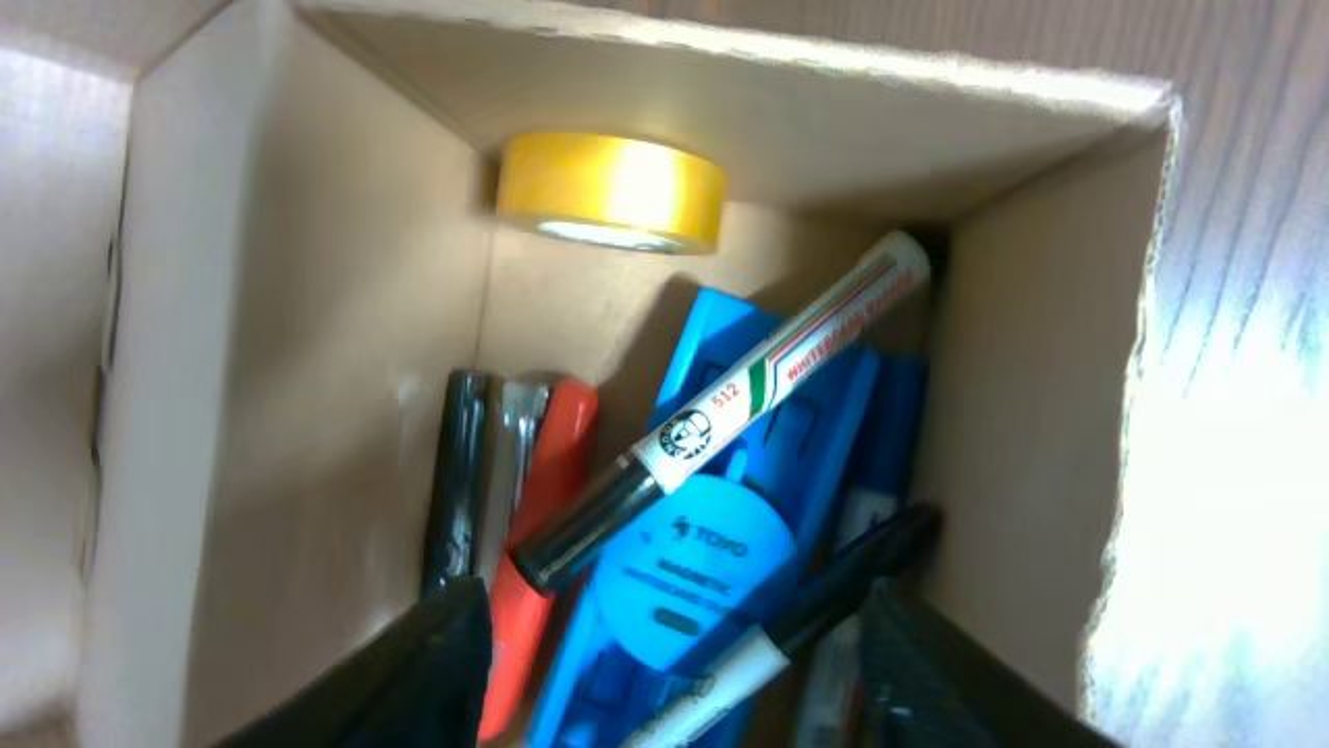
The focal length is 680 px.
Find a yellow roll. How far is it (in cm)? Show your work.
Pixel: (611, 190)
Edge pixels: (500, 172), (721, 209)
Span in pixels = √((721 - 500)² + (209 - 172)²) = 224 px
Actual span ≈ 5.4 cm
Depth = focal length × actual span / span in pixels = 680 × 5.4 / 224 = 16.4 cm
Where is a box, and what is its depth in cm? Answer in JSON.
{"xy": [329, 277], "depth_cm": 13.0}
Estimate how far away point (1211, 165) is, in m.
0.187
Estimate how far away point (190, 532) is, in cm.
11.6
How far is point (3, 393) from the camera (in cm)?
20.7
